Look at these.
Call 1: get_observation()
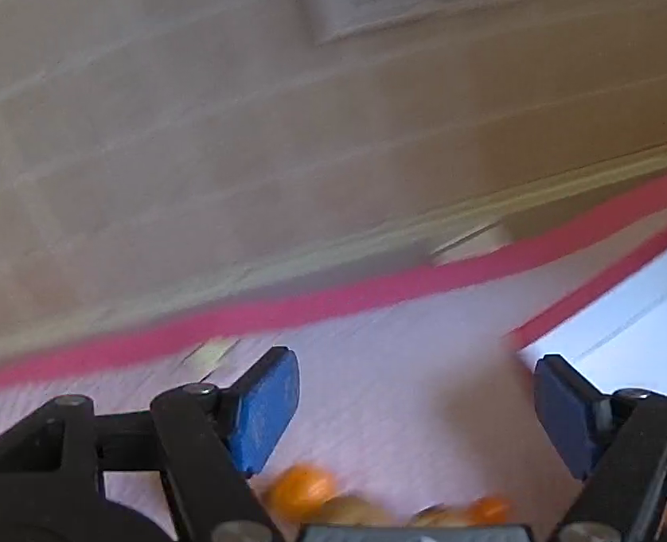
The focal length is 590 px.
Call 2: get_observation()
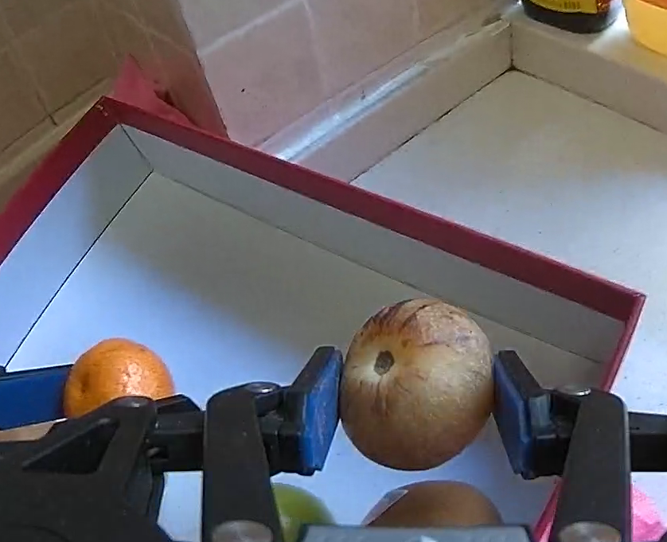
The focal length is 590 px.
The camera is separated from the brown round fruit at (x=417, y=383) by twelve centimetres.
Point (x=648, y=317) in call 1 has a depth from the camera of thirty-nine centimetres.
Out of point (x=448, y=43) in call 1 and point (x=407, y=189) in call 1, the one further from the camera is point (x=407, y=189) in call 1.
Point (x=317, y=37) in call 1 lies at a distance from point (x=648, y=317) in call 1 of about thirty-two centimetres.
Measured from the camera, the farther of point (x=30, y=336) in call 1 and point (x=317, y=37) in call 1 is point (x=30, y=336) in call 1.
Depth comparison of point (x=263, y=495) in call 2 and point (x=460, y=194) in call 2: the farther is point (x=460, y=194) in call 2.
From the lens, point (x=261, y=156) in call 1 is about forty-eight centimetres away.
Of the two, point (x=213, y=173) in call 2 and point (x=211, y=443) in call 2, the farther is point (x=213, y=173) in call 2.
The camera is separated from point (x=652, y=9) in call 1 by forty-two centimetres.
